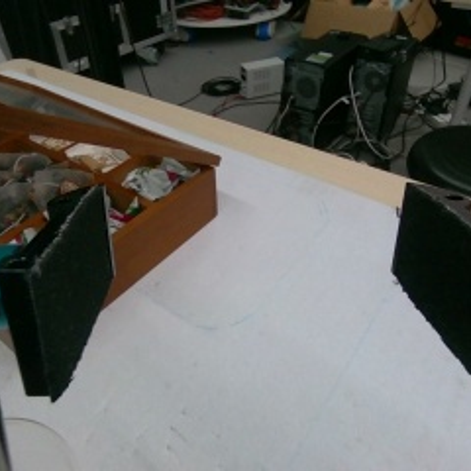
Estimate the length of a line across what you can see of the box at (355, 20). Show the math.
True size ≈ 70.8 cm
Endpoints: (307, 20), (436, 20)
Size in pixels = 436 − 307 = 129 px
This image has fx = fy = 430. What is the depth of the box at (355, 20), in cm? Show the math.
Distance from the camera = focal length × true size ÷ size in pixels = 430 × 70.8 ÷ 129 = 236.0 cm
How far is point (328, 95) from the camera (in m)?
1.59
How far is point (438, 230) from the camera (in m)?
0.09
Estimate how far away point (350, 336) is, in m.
0.29
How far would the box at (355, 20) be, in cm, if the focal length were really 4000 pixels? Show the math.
Distance from the camera = focal length × true size ÷ size in pixels = 4000 × 70.8 ÷ 129 = 2195.3 cm
